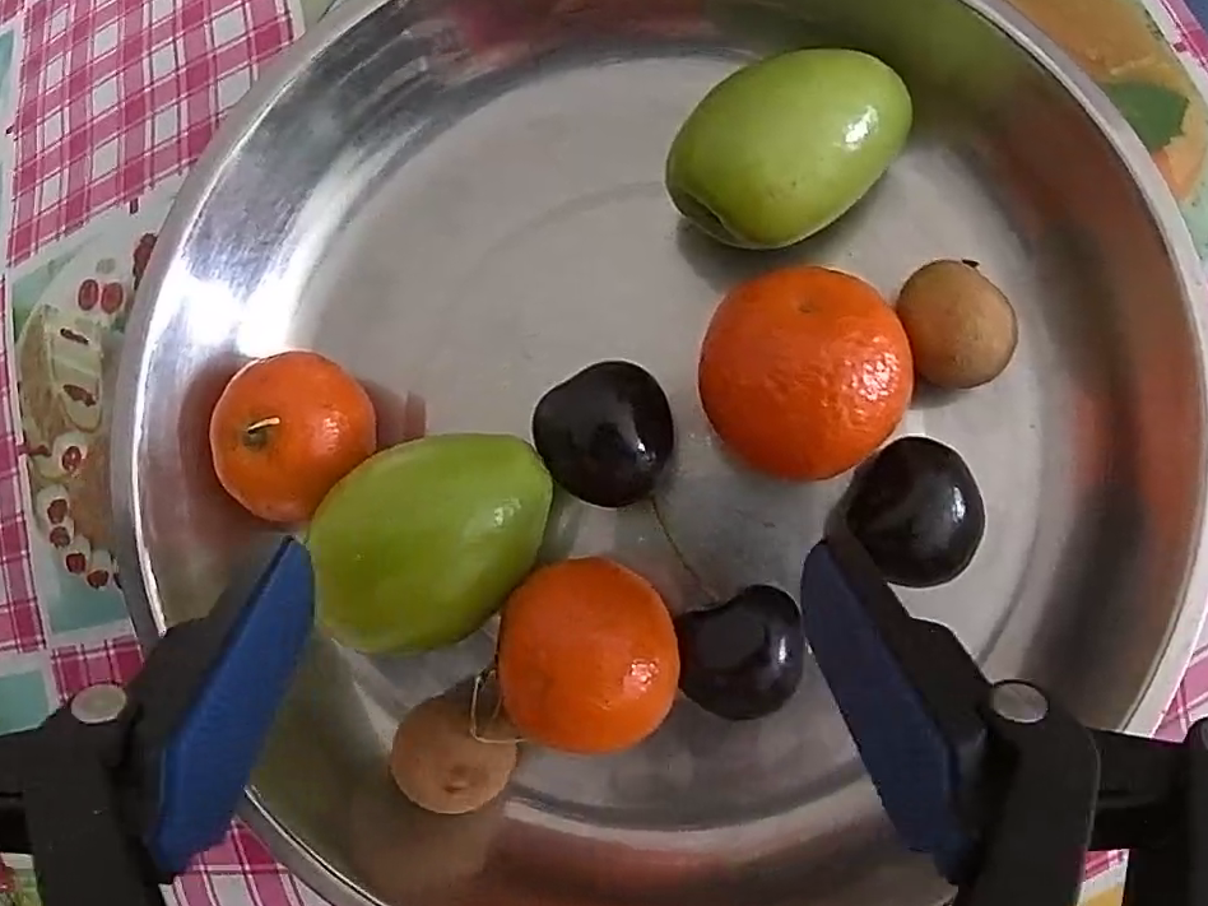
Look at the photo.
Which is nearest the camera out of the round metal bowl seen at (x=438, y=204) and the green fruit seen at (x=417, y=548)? Comparing the round metal bowl seen at (x=438, y=204) and the green fruit seen at (x=417, y=548), the smaller distance from the camera belongs to the green fruit.
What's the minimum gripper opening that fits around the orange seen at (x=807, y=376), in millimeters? The true width of the orange seen at (x=807, y=376) is 39mm.
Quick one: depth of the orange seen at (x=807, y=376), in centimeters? The orange seen at (x=807, y=376) sits 12.7cm from the camera.
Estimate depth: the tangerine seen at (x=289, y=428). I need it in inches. The tangerine seen at (x=289, y=428) has a depth from the camera of 5.9in.
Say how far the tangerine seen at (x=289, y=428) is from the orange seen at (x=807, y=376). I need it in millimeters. Measured in 3D, the distance from the tangerine seen at (x=289, y=428) to the orange seen at (x=807, y=376) is 99mm.
